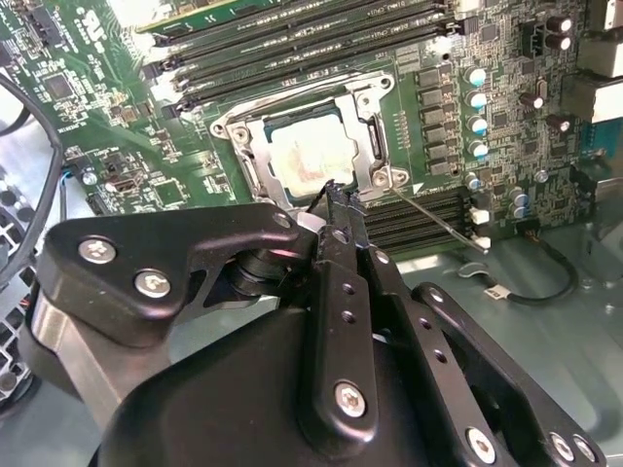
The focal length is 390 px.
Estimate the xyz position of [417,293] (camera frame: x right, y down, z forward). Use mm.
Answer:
(32, 18, 115)

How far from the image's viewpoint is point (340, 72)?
19.8cm

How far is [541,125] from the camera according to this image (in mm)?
213

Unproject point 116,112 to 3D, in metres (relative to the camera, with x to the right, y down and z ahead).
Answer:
(-0.106, -0.066, 0.210)

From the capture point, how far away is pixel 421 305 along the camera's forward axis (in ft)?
0.330

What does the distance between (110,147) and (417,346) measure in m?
0.210

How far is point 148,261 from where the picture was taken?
7.3 centimetres

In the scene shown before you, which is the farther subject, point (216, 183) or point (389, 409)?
point (216, 183)

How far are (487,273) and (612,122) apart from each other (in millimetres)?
104

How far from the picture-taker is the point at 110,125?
0.215m

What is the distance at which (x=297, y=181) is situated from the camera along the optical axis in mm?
224

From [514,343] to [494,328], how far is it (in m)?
0.013

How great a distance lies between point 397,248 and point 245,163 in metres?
0.113

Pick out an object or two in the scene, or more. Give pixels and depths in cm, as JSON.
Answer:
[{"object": "pale silvery square cpu", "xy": [311, 157], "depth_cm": 21.6}]

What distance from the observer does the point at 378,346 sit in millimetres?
89

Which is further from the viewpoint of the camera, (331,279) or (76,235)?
(331,279)

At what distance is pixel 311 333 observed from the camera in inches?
3.05

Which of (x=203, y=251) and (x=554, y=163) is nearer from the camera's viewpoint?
(x=203, y=251)
